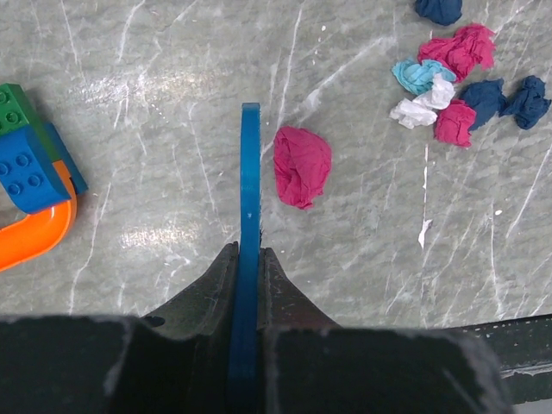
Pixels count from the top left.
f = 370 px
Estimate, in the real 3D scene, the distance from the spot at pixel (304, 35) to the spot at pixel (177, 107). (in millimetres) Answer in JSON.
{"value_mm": 128}
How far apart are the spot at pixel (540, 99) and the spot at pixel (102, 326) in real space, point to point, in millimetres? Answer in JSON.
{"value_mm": 422}
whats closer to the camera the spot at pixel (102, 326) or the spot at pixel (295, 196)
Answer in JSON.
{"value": "spot at pixel (102, 326)"}
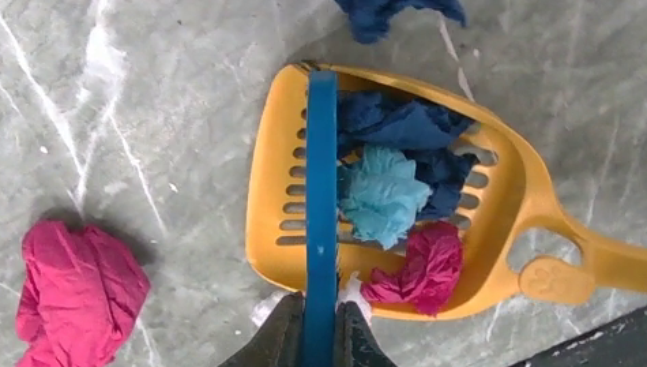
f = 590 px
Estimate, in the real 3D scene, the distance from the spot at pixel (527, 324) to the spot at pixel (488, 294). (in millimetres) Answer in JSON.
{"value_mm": 95}
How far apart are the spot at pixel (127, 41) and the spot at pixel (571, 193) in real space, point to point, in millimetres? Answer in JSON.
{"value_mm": 204}
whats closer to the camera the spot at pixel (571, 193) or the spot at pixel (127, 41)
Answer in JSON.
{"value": "spot at pixel (127, 41)"}
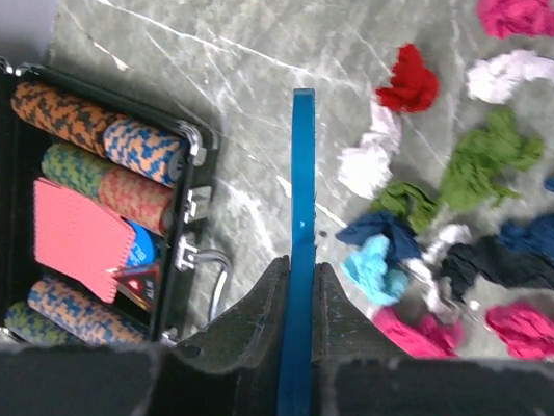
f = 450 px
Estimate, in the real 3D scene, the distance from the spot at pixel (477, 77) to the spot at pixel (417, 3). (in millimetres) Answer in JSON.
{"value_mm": 64}
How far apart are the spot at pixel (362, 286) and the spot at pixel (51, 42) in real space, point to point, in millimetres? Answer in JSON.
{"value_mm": 375}
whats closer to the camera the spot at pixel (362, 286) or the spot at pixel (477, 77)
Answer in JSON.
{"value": "spot at pixel (477, 77)"}
